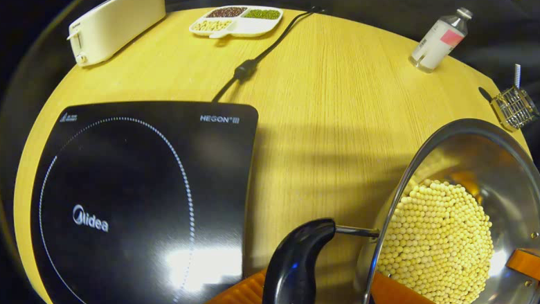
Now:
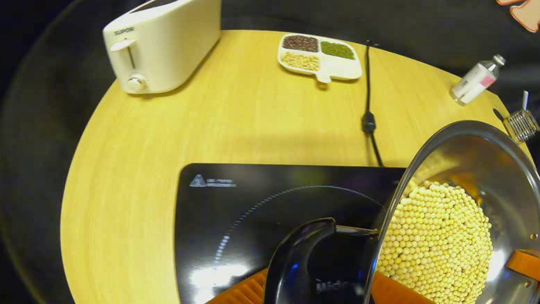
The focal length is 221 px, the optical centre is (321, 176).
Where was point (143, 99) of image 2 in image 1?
[87, 70]
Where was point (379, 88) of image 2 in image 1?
[289, 44]
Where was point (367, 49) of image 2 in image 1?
[306, 14]
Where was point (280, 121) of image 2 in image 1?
[156, 77]
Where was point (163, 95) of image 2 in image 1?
[98, 66]
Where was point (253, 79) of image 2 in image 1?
[162, 47]
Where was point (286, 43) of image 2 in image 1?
[210, 14]
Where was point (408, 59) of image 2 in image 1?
[362, 26]
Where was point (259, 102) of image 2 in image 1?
[152, 63]
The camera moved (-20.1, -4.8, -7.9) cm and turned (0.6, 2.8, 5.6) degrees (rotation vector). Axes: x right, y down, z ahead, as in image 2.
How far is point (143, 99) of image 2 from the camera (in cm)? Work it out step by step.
In image 1: (87, 70)
Lens distortion: too large to triangulate
Depth ≈ 23.9 cm
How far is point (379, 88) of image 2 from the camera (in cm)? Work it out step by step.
In image 1: (289, 44)
Lens distortion: too large to triangulate
Depth ≈ 38.2 cm
